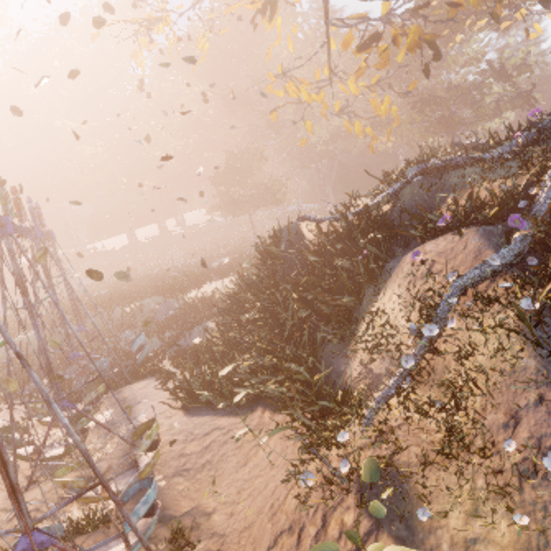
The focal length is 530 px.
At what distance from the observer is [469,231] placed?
1144cm

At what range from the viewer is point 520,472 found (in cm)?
655

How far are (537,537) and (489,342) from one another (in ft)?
9.53

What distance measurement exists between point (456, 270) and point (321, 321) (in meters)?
3.76

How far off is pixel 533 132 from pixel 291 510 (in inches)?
447

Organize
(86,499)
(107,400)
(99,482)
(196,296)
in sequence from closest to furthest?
1. (99,482)
2. (86,499)
3. (107,400)
4. (196,296)

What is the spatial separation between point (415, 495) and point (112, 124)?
230ft

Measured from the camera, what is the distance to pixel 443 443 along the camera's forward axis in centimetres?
760

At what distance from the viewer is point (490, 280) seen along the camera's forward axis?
397 inches

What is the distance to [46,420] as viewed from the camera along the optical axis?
16.3 metres

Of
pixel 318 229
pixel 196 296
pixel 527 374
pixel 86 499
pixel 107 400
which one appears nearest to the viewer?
pixel 527 374

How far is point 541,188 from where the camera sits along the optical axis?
11.2 meters

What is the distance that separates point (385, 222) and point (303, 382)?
195 inches

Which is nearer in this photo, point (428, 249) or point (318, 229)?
point (428, 249)

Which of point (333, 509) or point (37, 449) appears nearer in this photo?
point (333, 509)

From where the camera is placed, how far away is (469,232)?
37.2ft

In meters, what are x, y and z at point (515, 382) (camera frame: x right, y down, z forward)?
(3.55, 1.59, 7.77)

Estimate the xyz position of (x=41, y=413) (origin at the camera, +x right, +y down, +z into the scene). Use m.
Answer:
(-7.05, 4.18, 15.84)

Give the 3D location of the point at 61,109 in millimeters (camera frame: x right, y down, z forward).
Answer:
(-29497, -22861, 72782)

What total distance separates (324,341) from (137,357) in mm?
9522

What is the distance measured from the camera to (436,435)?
27.0ft

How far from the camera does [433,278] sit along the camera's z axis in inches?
423

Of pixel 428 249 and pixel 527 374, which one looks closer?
pixel 527 374
